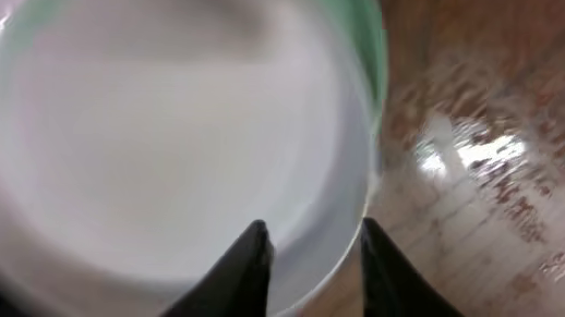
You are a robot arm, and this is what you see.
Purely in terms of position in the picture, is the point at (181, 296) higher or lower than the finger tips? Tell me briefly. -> The point at (181, 296) is lower in the picture.
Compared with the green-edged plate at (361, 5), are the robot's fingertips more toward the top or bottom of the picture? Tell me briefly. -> The robot's fingertips are closer to the bottom edge than the green-edged plate at (361, 5).
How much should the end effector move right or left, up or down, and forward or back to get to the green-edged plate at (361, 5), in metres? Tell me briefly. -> It needs 0.022 meters right, 0.053 meters up and 0.085 meters forward.
